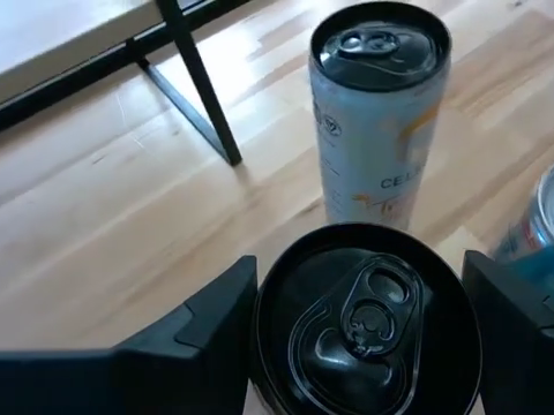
> Determine whether the black-topped can at pixel x=367, y=317 is positioned at a distance of less than 5.7 cm from the camera.
A) No B) Yes
A
> I need to know which of the white can at pixel x=379, y=110 and the spot at x=525, y=193 is farther from the camera.
A) the white can at pixel x=379, y=110 B) the spot at x=525, y=193
B
> Roughly how much farther back than the spot at x=383, y=331 is the spot at x=523, y=178?
A) 11.3 cm B) 18.8 cm C) 31.4 cm D) 6.8 cm
B
> Range to the spot at x=127, y=19?
A) 13.2 cm B) 8.7 cm C) 20.0 cm D) 30.4 cm
C
> Compare the spot at x=412, y=106 with the spot at x=62, y=21: which one is closer to the camera?
A) the spot at x=412, y=106 B) the spot at x=62, y=21
A
